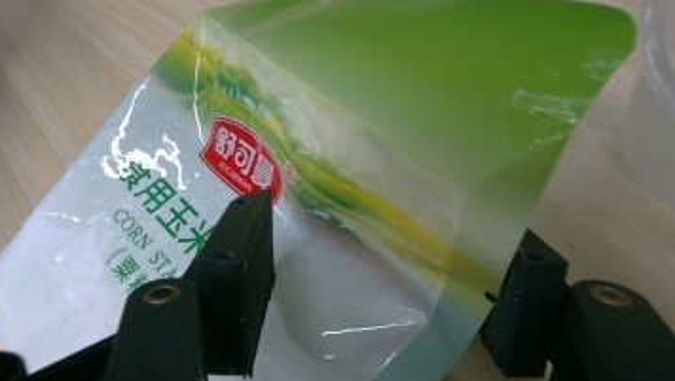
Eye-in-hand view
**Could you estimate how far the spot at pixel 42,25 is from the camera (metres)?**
Maybe 0.25m.

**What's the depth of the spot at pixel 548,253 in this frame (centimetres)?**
It's about 7cm away.

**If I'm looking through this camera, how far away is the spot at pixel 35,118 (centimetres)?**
Depth: 22cm.

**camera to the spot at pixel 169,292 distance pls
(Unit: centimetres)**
Maybe 7cm.

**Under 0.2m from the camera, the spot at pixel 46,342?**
Yes.

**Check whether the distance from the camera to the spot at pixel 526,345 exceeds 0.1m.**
No.

